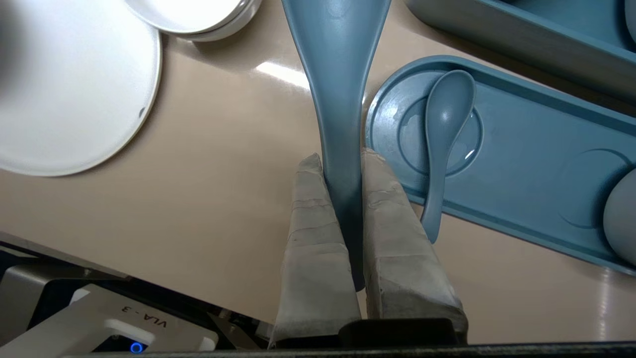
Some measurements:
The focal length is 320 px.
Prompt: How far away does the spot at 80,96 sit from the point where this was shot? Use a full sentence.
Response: The spot at 80,96 has a depth from the camera of 30.7 centimetres.

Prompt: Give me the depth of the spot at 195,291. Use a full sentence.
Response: The distance between the lens and the spot at 195,291 is 35.0 centimetres.

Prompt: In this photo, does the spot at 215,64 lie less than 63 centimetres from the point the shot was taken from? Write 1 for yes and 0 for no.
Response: 1

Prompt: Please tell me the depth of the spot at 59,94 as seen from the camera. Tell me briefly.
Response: The scene depth at the spot at 59,94 is 31.0 centimetres.

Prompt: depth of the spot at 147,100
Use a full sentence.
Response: From the viewpoint of this photo, the spot at 147,100 is 29.5 centimetres away.

